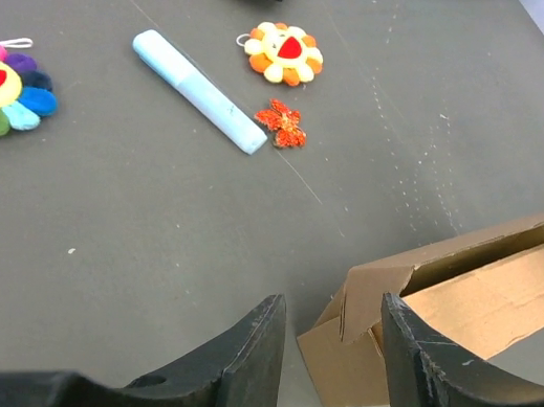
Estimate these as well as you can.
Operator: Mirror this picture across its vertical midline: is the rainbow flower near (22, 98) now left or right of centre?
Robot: right
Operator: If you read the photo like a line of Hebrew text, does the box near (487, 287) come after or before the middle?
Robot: before
